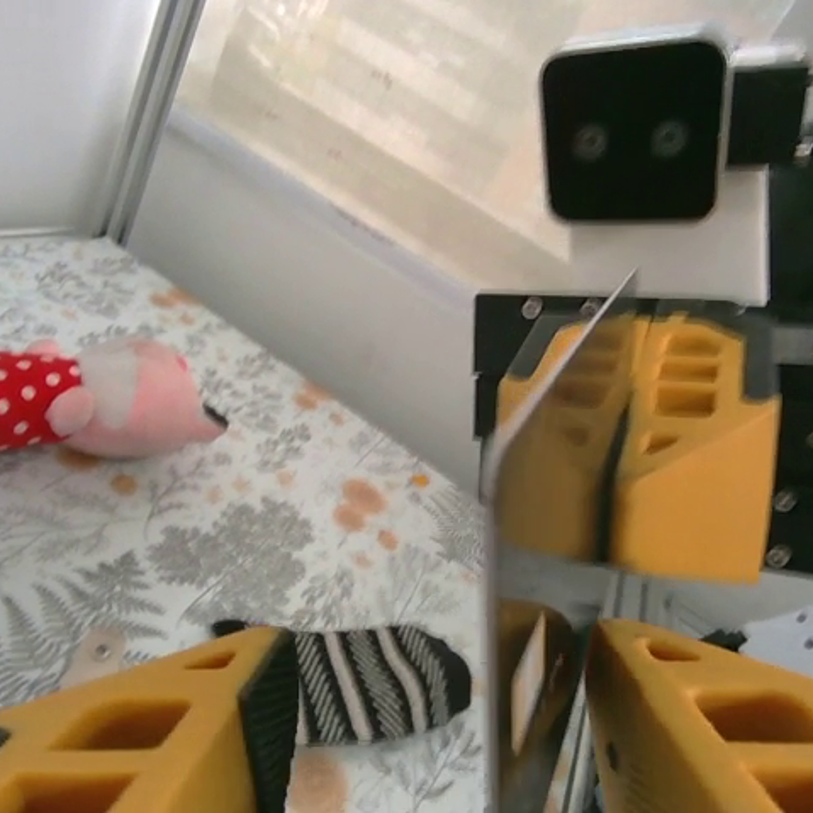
Input: If objects in the photo were listed from top to bottom, which of the pink plush toy or the striped knit sock located at (389, 683) would come later?
Output: the striped knit sock
Input: After releasing the pink plush toy, which way in the camera image should the wrist move to get to the striped knit sock located at (389, 683), left or right?
Output: right
Input: Would light from a torch held at the pink plush toy have to travel right or left across the picture to reach the striped knit sock located at (389, 683)?
Output: right
Input: If this image were a map with north pointing down, which of the pink plush toy or the striped knit sock located at (389, 683) would lie further north?
Output: the striped knit sock
